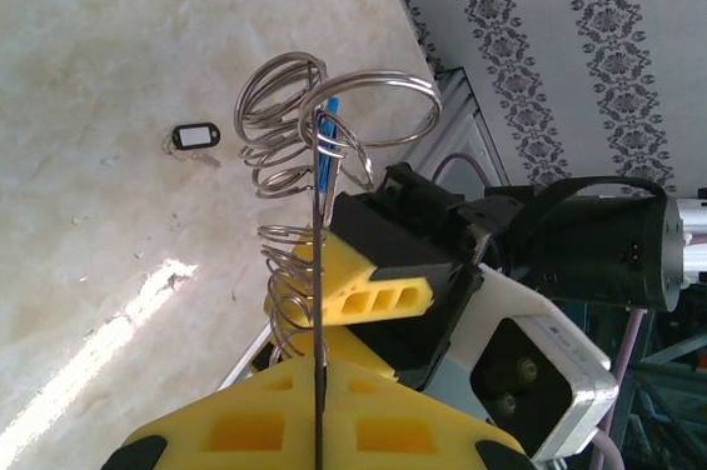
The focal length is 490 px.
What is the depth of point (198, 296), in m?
0.436
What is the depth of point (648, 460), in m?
3.014
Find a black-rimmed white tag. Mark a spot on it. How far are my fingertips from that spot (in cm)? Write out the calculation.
Where the fingertips would meet: pixel (321, 387), depth ≈ 9.4 cm
Black-rimmed white tag: pixel (192, 138), depth ≈ 43.0 cm
Forward = object depth - fingertip depth = 43.0 - 9.4 = 33.6 cm
Right of the fingertips ≈ -11.0 cm
Down from the fingertips ≈ -9.5 cm
Total distance = √(forward² + right² + down²) = √(33.6² + (-11.0)² + (-9.5)²) = 36.6 cm
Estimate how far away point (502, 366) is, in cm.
19.8
